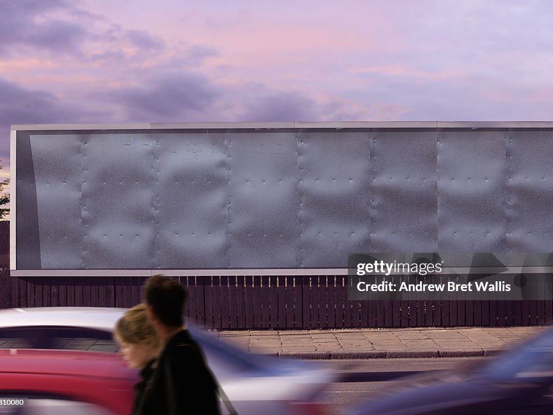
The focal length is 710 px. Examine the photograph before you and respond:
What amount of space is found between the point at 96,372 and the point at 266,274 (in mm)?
11662

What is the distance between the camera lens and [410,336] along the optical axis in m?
14.4

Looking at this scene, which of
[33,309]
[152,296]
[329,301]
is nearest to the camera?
[152,296]

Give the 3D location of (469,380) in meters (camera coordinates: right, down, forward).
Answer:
(1.41, 1.26, 5.16)

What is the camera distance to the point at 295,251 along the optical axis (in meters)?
15.7

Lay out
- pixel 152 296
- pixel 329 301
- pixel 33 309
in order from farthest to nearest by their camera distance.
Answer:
pixel 329 301 → pixel 33 309 → pixel 152 296

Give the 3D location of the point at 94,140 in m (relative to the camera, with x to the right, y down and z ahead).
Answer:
(-4.11, -1.51, 16.06)

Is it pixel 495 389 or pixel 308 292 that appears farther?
pixel 308 292

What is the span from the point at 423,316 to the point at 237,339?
14.2 feet

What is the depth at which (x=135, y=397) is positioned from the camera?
9.92 ft

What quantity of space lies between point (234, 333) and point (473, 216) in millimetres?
5982

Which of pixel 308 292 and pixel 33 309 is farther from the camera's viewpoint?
pixel 308 292

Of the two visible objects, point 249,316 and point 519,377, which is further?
point 249,316

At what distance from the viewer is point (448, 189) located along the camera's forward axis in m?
16.1

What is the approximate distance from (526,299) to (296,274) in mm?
5354

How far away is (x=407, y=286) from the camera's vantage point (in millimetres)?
15918

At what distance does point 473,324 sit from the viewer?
16.0 m

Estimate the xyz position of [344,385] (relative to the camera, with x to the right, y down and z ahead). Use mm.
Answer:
(929, 2429, 9659)

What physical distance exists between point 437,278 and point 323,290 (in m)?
2.59

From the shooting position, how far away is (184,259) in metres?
15.8

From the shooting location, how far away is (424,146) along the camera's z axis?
52.7ft

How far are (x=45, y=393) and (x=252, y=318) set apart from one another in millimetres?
12071

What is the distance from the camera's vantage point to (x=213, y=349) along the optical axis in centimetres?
448
